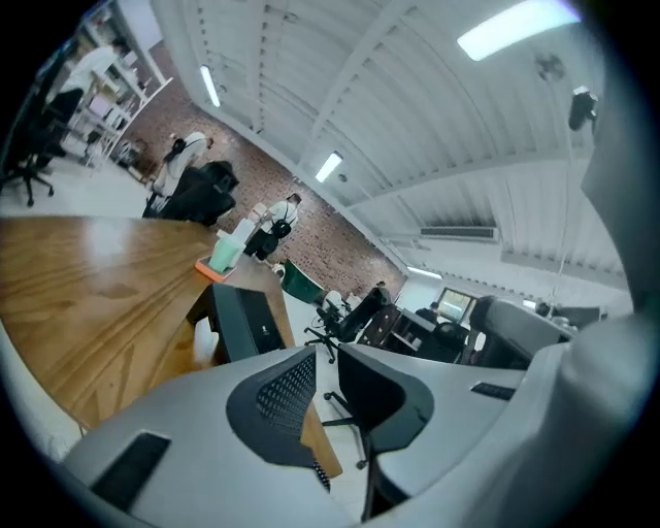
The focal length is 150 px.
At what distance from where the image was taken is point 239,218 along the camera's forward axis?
3390 mm
